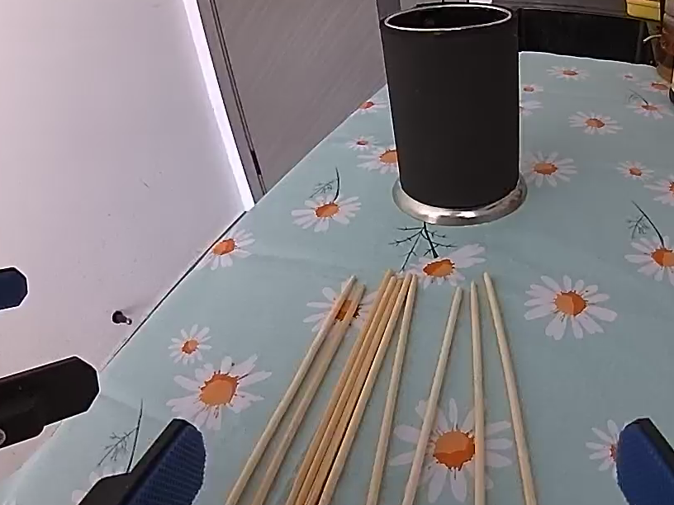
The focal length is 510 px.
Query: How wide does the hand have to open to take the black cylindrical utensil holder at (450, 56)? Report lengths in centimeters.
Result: Maybe 10.0 cm.
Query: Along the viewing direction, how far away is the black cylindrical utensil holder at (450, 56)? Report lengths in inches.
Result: Depth: 13.0 in.
